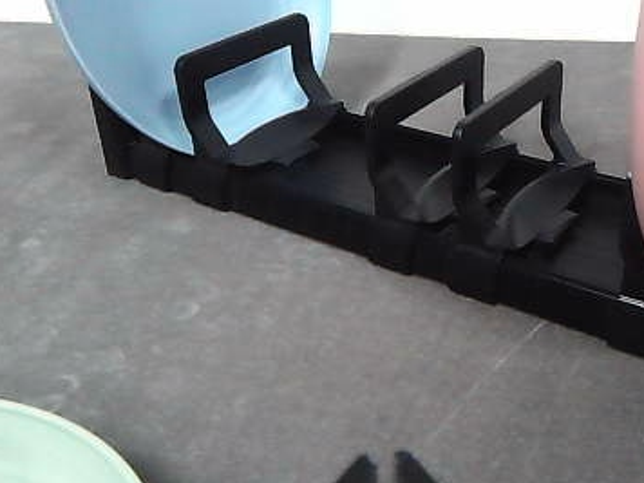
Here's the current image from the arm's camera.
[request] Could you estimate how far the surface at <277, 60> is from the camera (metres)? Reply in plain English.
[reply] The distance from the camera to the surface at <277, 60> is 0.506 metres.
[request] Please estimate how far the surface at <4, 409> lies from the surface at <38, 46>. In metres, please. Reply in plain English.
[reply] Taking depth into account, the surface at <4, 409> and the surface at <38, 46> are 0.514 metres apart.
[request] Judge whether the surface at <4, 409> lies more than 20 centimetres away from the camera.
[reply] Yep.
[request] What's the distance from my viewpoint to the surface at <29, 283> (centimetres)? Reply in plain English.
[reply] The surface at <29, 283> sits 40.0 centimetres from the camera.
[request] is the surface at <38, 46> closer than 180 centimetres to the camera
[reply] Yep.
